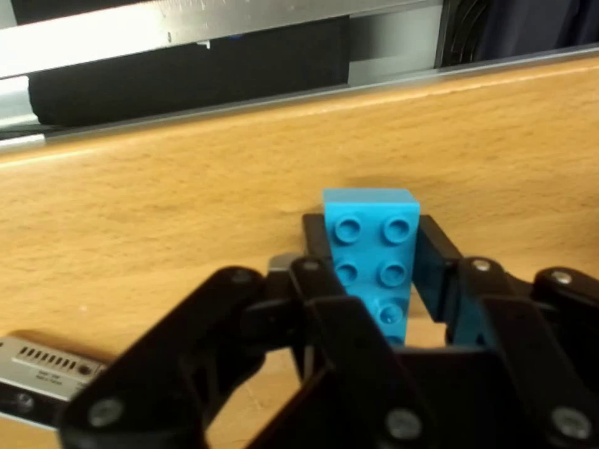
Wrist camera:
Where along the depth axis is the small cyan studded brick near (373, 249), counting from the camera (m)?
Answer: 0.162 m
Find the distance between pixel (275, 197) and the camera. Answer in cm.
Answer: 18.9 cm
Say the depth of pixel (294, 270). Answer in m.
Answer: 0.125 m
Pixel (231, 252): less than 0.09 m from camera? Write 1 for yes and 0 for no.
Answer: 0
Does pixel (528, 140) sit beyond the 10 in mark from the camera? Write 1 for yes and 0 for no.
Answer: 0
